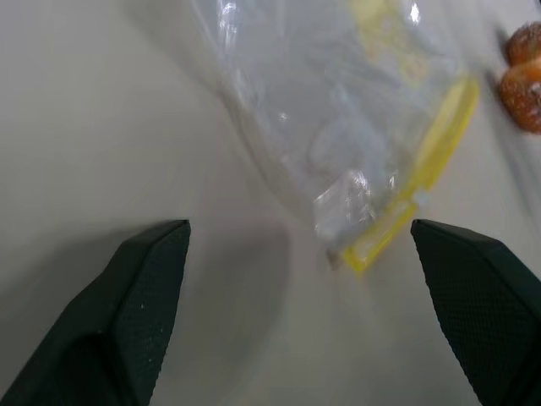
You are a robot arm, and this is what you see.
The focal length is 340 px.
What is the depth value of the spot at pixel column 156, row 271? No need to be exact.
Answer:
Around 7 cm
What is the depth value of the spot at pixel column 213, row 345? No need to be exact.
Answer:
Around 9 cm
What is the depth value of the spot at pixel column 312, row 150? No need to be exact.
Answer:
Around 14 cm
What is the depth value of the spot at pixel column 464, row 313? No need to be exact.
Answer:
Around 8 cm
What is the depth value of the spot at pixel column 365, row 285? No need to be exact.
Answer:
Around 13 cm
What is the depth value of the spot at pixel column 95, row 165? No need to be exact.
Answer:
Around 9 cm
